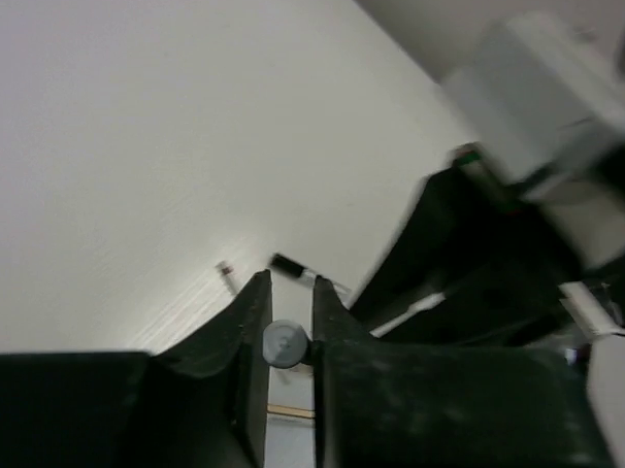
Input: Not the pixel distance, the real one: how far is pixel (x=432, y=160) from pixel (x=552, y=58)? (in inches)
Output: 21.1 inches
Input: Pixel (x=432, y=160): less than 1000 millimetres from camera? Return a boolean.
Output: True
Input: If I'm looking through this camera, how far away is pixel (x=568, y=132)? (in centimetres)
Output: 8.2 centimetres
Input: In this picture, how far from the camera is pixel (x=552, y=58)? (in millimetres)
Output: 84 millimetres
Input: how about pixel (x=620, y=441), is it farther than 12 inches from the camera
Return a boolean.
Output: True
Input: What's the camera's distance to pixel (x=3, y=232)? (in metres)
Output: 0.311 metres
